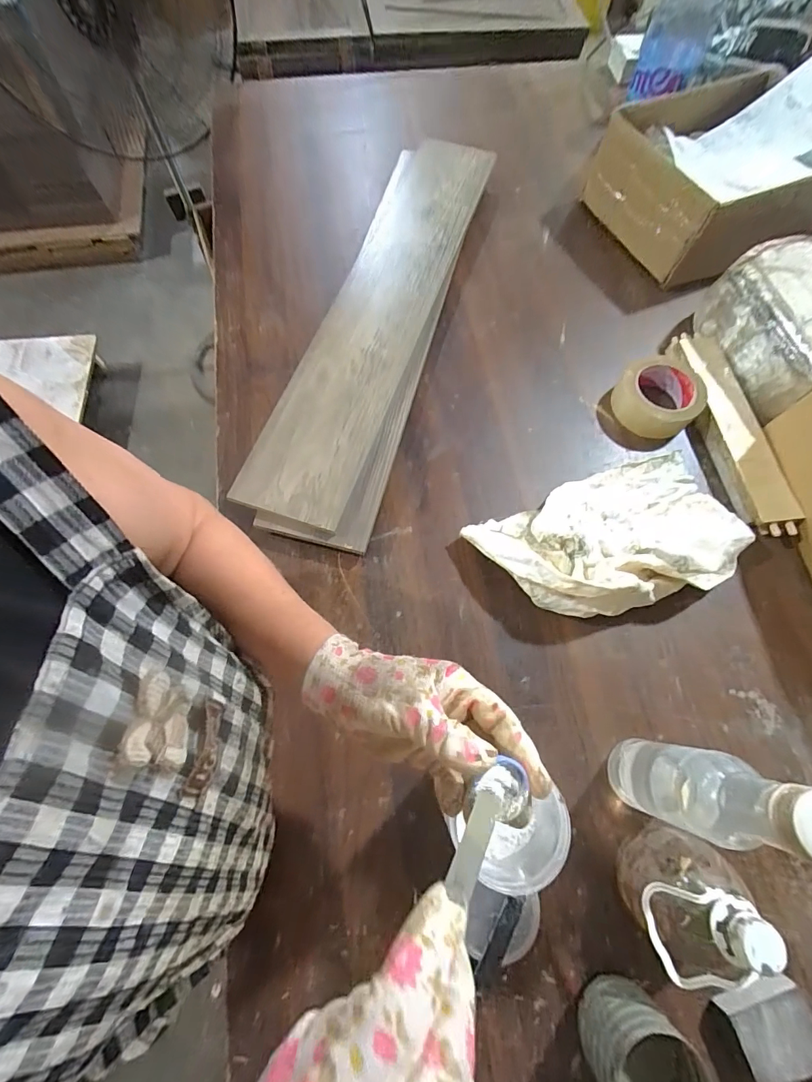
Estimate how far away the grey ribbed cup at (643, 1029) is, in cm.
33.6
